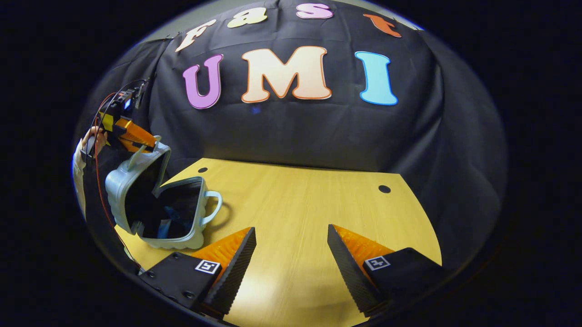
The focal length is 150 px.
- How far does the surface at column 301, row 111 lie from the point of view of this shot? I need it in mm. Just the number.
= 543
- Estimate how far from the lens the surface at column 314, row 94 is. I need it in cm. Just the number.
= 49.7
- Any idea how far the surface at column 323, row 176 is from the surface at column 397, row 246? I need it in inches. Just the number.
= 17.1
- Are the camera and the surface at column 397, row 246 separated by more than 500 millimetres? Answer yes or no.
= no
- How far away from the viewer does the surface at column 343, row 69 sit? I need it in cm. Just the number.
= 42.5
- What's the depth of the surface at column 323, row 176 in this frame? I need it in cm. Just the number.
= 61.7
